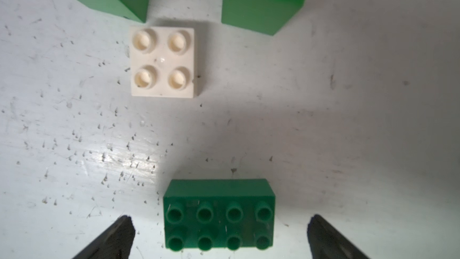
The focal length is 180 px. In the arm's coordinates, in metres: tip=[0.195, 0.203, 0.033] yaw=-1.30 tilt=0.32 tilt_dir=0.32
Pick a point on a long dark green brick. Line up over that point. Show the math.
Long dark green brick: at (219, 215)
Where the gripper would land: (222, 218)
Error right in the image ≈ -0.002 m
Error up in the image ≈ 0.001 m
Image right, in the arm's axes = (cos(yaw), sin(yaw)) = (cos(-1.30), sin(-1.30)) = (0.267, -0.964)
Image up, in the arm's axes = (-sin(yaw), cos(yaw)) = (0.964, 0.267)
Move = error right · image right + error up · image up = -0.002 · (0.267, -0.964) + 0.001 · (0.964, 0.267) = (0.000, 0.002) m
New position = tip + move = (0.195, 0.203) + (0.000, 0.002) = (0.195, 0.205) m
Distance to move = √(0.000² + 0.002²) = 0.002 m
Already lined up (within 0.02 m)? 0.002 < 0.02, so yes
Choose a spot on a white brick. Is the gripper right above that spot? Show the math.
White brick: at (163, 61)
Where the gripper would land: (222, 218)
Error right in the image ≈ -0.029 m
Error up in the image ≈ 0.079 m
Image right, in the arm's axes = (cos(yaw), sin(yaw)) = (cos(-1.30), sin(-1.30)) = (0.267, -0.964)
Image up, in the arm's axes = (-sin(yaw), cos(yaw)) = (0.964, 0.267)
Move = error right · image right + error up · image up = -0.029 · (0.267, -0.964) + 0.079 · (0.964, 0.267) = (0.068, 0.049) m
New position = tip + move = (0.195, 0.203) + (0.068, 0.049) = (0.263, 0.252) m
Distance to move = √(0.068² + 0.049²) = 0.084 m
Lined up (within 0.02 m)? 0.084 ≥ 0.02, so no
